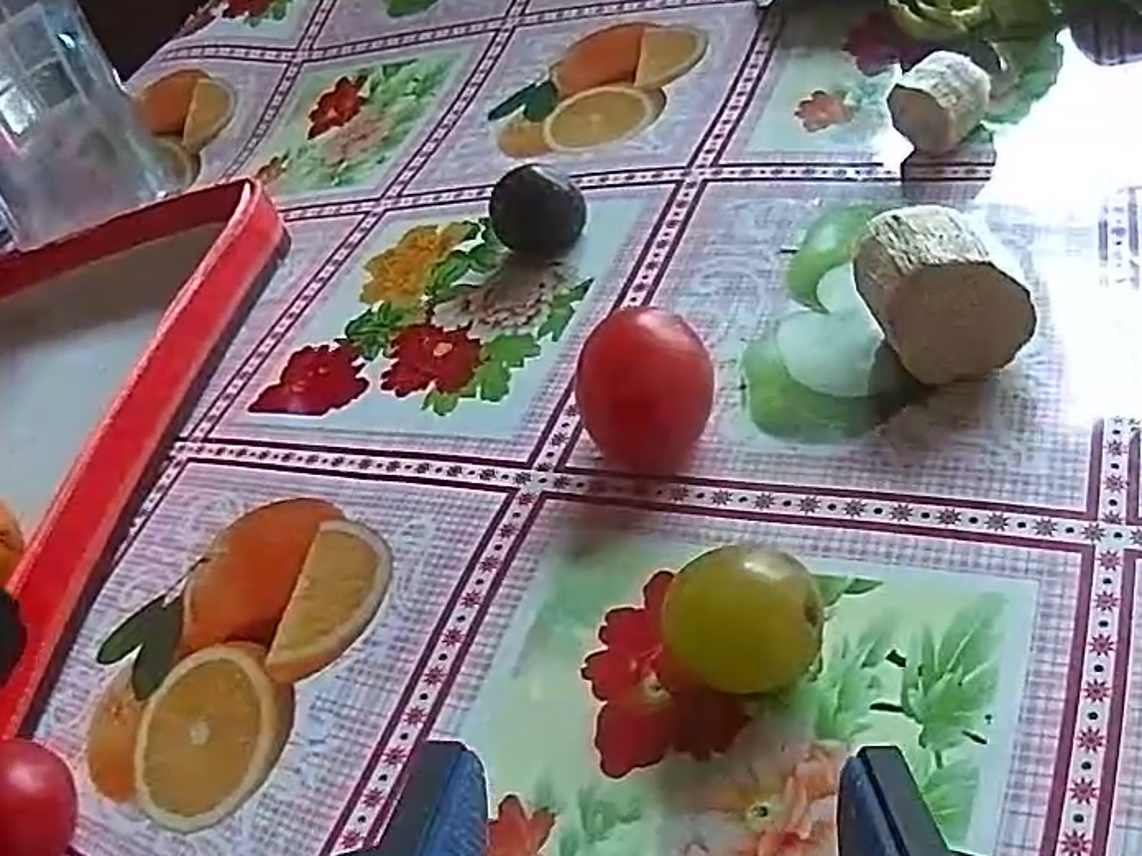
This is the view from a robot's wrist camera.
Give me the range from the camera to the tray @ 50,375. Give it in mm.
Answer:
Its depth is about 341mm.
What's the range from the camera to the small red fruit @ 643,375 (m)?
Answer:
Approximately 0.204m.
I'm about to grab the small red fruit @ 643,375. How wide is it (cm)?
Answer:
About 2.9cm across.
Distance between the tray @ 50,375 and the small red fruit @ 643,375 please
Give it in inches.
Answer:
That's roughly 10.6in.
